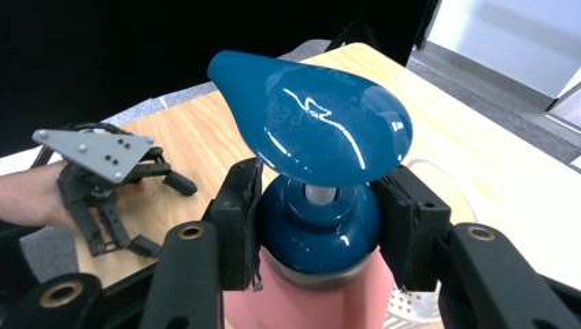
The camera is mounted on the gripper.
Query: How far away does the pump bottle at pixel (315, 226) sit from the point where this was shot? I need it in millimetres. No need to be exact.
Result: 78 mm
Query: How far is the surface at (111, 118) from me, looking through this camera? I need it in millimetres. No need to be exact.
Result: 1437 mm
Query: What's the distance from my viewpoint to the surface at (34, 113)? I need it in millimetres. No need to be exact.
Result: 1068 mm
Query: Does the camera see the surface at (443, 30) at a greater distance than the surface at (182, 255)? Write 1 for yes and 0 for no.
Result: 1
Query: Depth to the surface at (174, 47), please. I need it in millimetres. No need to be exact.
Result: 1255 mm
